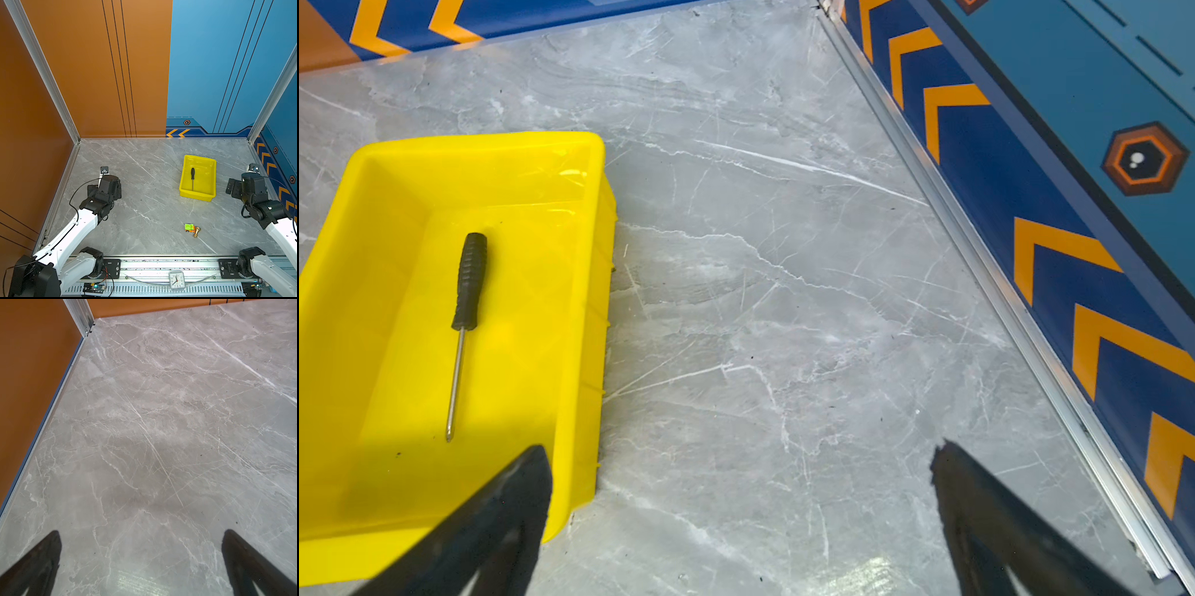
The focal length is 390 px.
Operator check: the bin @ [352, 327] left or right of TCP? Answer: left
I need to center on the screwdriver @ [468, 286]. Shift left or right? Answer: left
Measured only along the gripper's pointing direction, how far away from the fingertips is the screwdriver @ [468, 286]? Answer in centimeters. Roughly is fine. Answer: roughly 18 centimetres
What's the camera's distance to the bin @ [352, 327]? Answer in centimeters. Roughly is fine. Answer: roughly 26 centimetres
